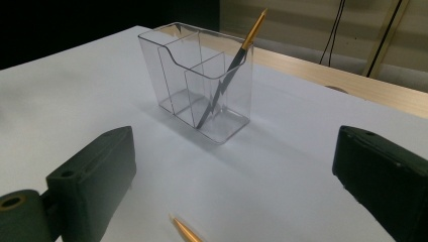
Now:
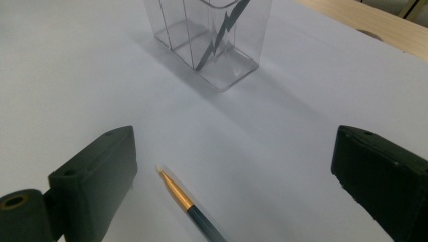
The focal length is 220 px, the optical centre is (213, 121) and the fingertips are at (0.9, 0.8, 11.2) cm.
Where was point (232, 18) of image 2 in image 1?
[225, 83]
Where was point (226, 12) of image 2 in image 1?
[219, 80]
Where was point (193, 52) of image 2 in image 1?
[194, 114]
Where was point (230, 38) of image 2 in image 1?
[224, 101]
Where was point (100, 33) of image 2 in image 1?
[111, 106]
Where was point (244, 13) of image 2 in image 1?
[233, 79]
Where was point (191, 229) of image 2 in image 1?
out of view
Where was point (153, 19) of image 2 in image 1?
[158, 91]
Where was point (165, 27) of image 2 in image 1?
[168, 96]
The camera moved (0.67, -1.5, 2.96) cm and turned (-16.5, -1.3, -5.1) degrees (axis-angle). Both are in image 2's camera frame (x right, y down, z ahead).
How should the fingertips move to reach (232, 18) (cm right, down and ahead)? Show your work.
In image 1: (225, 83)
Lens distortion: small
With the camera's turn undone = (225, 83) rotated by (16.5, 1.3, 5.1) degrees = (238, 14)
Disparity in x = 238 − 232 = 6 px, too small to triangulate
Depth by eye ≈ 15.9 cm
Right of the camera = (x − centre x) × depth / focal length = (232 − 213) × 15.9 / 220 = 1.4 cm
Down from the camera = (y − centre y) × depth / focal length = (18 − 121) × 15.9 / 220 = -7.4 cm
Offset = (right, down, depth) − fingertips = (1.4, -7.4, 15.9) − (0.9, 0.8, 11.2) = (0.5, -8.2, 4.7) cm
Between the fingers? no
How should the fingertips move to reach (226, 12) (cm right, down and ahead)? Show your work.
In image 1: (219, 80)
Lens distortion: small
With the camera's turn undone = (219, 80) rotated by (16.5, 1.3, 5.1) degrees = (232, 10)
Disparity in x = 232 − 226 = 6 px, too small to triangulate
Depth by eye ≈ 15.2 cm
Right of the camera = (x − centre x) × depth / focal length = (226 − 213) × 15.2 / 220 = 0.9 cm
Down from the camera = (y − centre y) × depth / focal length = (12 − 121) × 15.2 / 220 = -7.5 cm
Offset = (right, down, depth) − fingertips = (0.9, -7.5, 15.2) − (0.9, 0.8, 11.2) = (0.0, -8.3, 4.0) cm
Between the fingers? no
